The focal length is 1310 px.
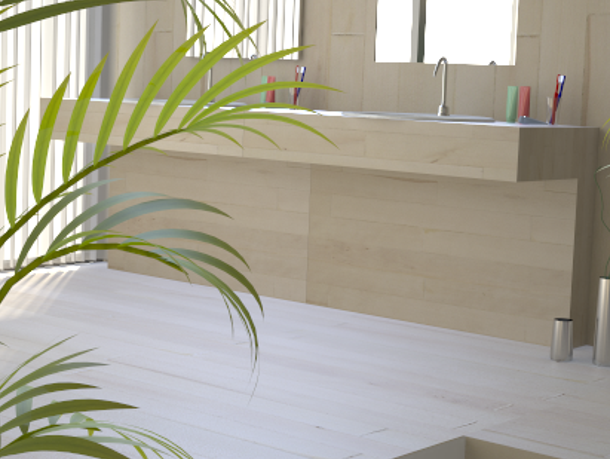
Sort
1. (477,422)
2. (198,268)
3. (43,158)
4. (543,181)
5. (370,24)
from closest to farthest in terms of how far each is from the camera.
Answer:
(198,268), (43,158), (477,422), (543,181), (370,24)

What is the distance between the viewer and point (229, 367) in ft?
13.4

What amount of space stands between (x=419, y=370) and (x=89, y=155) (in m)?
2.49

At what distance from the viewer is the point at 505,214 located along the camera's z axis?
15.3 feet

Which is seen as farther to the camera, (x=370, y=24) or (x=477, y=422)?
(x=370, y=24)

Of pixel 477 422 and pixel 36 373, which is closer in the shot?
pixel 36 373

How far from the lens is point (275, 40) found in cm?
549

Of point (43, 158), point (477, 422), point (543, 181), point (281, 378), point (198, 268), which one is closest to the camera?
point (198, 268)

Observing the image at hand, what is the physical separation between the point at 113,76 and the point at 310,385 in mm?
2646

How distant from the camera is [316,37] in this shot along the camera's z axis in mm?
5373

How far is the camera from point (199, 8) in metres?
5.77

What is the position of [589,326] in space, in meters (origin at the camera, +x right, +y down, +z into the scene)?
(1.01, 0.34, 4.62)

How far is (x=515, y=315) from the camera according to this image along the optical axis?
184 inches

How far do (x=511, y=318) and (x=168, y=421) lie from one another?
5.49 ft

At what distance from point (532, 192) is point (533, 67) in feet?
1.55

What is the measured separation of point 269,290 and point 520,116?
1.44 m

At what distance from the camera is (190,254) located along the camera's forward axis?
1269mm

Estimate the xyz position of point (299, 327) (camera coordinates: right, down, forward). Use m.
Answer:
(-0.02, 0.36, 4.79)

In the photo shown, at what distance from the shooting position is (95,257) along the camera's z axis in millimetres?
6112

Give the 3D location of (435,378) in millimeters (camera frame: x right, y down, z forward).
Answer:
(402, 456, 4024)

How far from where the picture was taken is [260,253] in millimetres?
5465

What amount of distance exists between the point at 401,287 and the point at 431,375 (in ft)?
3.14

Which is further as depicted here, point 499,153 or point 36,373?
point 499,153
